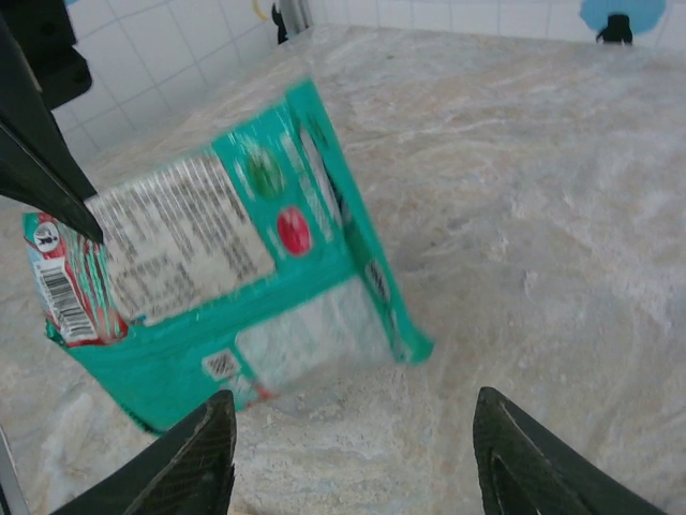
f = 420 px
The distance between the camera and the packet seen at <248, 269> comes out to 152mm.
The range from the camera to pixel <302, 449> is 250mm.
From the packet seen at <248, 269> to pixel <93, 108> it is 656mm.
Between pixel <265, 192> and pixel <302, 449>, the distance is 173mm.
